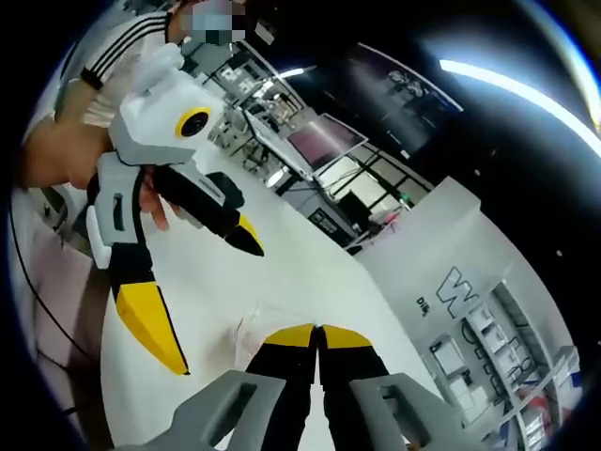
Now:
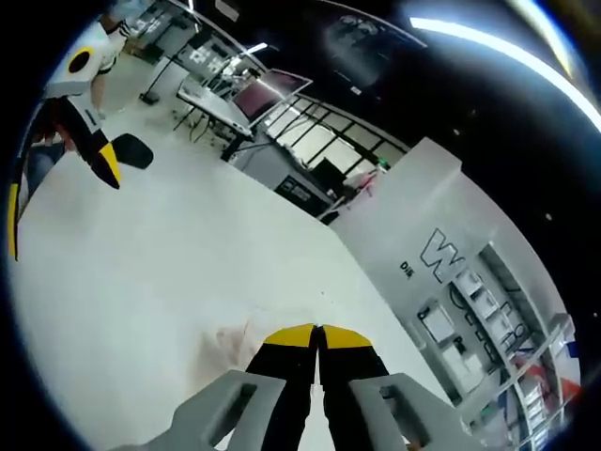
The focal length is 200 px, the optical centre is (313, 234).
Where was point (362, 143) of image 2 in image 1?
[387, 178]
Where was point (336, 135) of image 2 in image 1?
[362, 168]
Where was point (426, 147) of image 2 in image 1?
[449, 185]
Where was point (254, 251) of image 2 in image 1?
[324, 288]
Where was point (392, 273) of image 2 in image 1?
[409, 309]
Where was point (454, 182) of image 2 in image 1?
[473, 221]
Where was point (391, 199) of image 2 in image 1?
[412, 236]
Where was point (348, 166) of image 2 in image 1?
[373, 201]
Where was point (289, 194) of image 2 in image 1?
[318, 225]
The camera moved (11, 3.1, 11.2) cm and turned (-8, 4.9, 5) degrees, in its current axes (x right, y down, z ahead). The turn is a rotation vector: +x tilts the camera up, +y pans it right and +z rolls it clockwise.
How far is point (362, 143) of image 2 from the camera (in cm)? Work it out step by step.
Match in image 1: (387, 178)
Lens distortion: too large to triangulate
Estimated depth ~ 391.2 cm
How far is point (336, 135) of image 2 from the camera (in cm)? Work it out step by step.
Match in image 1: (362, 168)
Lens distortion: too large to triangulate
Estimated depth ~ 429.6 cm
